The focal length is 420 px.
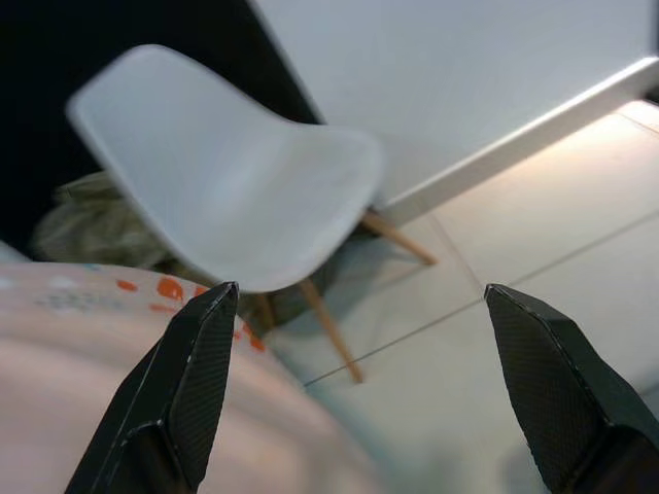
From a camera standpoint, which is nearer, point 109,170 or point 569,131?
point 109,170

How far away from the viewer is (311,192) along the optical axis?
841mm

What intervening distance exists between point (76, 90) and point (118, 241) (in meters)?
0.338

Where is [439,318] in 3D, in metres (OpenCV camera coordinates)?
(0.253, 0.189, 0.983)

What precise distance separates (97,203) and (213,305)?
0.995 m

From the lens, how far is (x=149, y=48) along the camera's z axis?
2.942 feet

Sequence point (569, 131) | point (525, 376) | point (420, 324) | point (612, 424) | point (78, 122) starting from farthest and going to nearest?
point (569, 131)
point (420, 324)
point (78, 122)
point (525, 376)
point (612, 424)

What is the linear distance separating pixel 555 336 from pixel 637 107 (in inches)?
55.01

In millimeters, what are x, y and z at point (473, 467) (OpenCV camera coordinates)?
(262, 429, 768)

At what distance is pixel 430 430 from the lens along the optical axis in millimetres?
829

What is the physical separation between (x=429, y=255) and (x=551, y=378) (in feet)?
3.503

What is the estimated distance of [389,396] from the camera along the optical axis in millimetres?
908

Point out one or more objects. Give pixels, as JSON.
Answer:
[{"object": "chair", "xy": [248, 195]}]

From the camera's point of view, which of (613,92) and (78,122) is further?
(613,92)

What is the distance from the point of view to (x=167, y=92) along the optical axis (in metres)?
0.924

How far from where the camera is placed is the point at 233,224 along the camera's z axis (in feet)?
2.866

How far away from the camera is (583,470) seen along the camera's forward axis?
0.071m

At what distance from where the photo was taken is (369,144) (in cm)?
87.9
